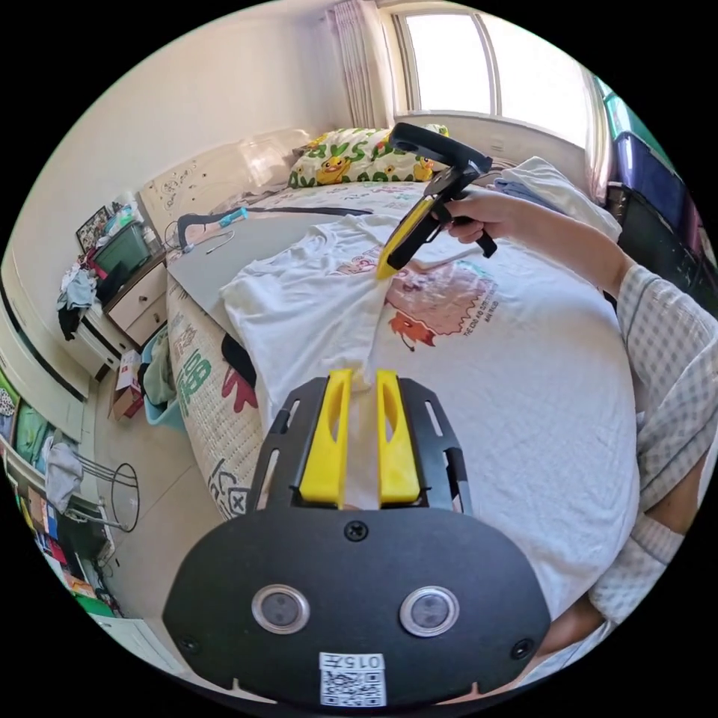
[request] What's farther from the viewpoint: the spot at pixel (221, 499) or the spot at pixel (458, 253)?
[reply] the spot at pixel (458, 253)
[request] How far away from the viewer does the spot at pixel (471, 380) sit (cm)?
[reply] 21.7 centimetres
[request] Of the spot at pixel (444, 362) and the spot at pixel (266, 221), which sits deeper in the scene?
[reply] the spot at pixel (266, 221)
